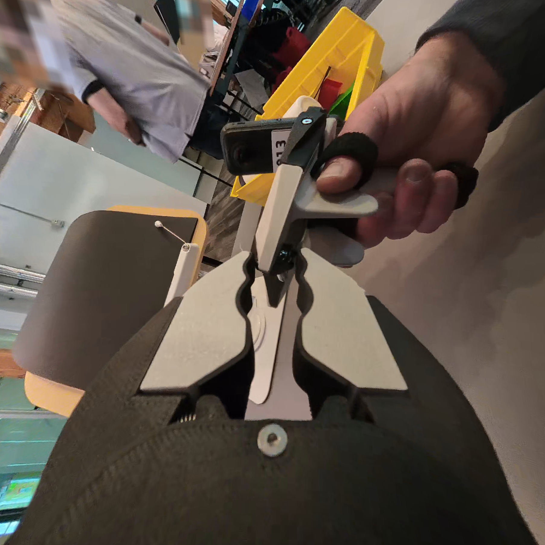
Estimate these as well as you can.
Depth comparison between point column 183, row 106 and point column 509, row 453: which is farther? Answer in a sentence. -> Of point column 183, row 106 and point column 509, row 453, the camera is farther from point column 183, row 106.
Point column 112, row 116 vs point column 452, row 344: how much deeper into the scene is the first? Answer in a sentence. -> The camera's distance to point column 112, row 116 is greater than its distance to point column 452, row 344 by 999mm.
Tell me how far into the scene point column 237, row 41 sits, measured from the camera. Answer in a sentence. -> The z-distance from the camera to point column 237, row 41 is 2187mm.
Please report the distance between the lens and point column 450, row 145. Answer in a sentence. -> From the look of it, point column 450, row 145 is 165mm from the camera.
